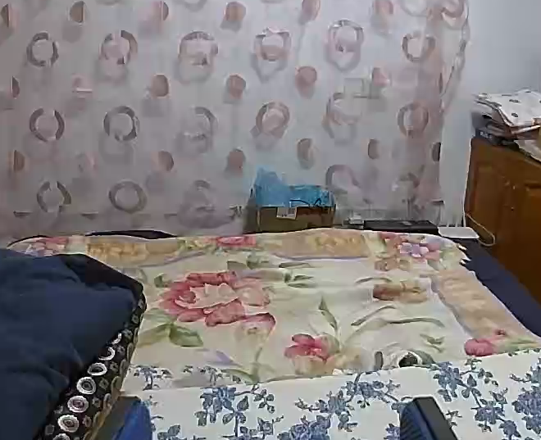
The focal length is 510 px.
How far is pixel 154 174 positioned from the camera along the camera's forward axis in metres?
2.044

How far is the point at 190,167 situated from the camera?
206.5 centimetres

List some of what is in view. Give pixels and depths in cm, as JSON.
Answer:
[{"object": "flowered blanket", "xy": [306, 299], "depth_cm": 109.8}]

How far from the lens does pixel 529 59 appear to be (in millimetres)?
2150

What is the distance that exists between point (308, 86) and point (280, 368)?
1.481 m

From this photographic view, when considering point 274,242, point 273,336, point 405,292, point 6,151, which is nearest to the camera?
point 273,336

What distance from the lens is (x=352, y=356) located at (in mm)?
871

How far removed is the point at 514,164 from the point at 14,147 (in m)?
2.085

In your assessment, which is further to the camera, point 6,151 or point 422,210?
point 422,210

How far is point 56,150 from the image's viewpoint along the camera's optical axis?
1.939 m

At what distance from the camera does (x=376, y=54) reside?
2044 mm

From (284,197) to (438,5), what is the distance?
3.629 feet

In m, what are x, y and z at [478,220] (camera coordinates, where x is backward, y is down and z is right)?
(-2.244, -0.016, 0.981)

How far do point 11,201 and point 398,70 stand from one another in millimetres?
1751

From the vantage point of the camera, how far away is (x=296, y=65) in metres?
2.033

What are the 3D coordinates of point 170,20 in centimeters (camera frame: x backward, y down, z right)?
(-189.1, -81.1, -39.8)

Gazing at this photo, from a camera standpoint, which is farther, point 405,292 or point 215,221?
point 215,221

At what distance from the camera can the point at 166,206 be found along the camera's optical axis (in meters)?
2.085
